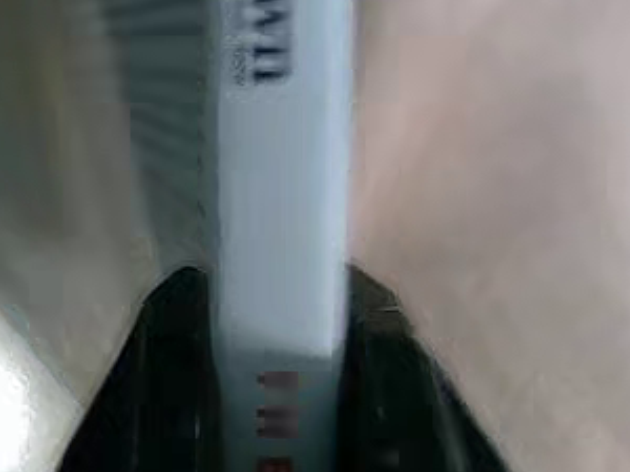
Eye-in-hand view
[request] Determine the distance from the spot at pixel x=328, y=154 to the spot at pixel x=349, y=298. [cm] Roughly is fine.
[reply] 2
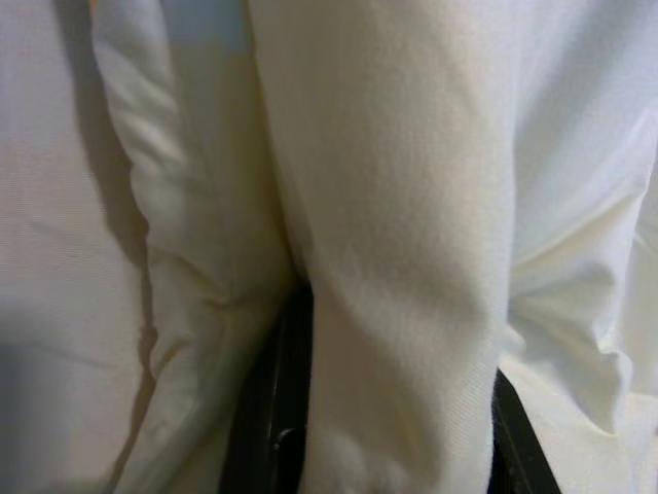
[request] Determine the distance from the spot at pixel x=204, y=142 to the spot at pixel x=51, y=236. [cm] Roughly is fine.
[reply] 4
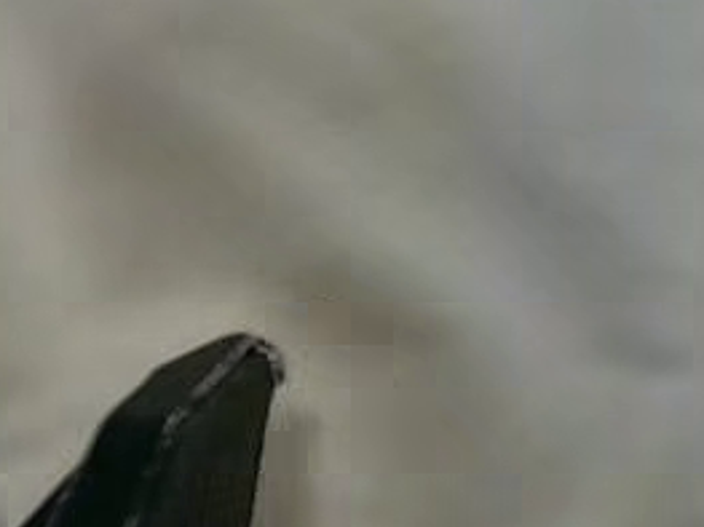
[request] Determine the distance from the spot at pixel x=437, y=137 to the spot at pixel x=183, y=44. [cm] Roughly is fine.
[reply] 3
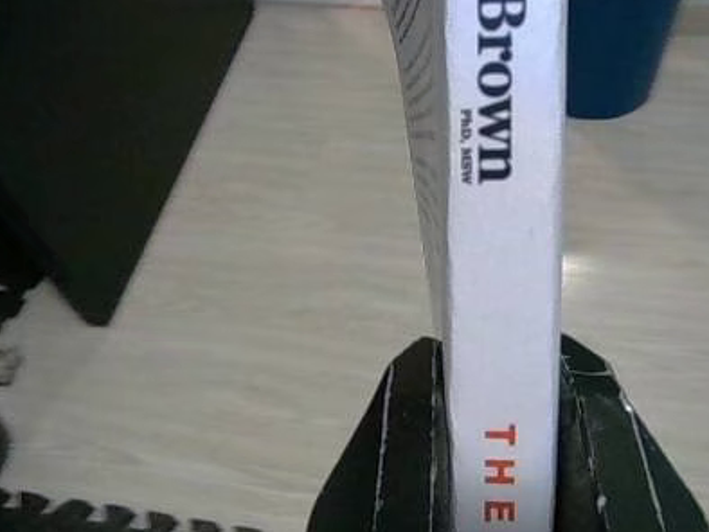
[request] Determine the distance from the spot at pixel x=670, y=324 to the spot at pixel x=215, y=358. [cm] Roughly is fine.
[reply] 58
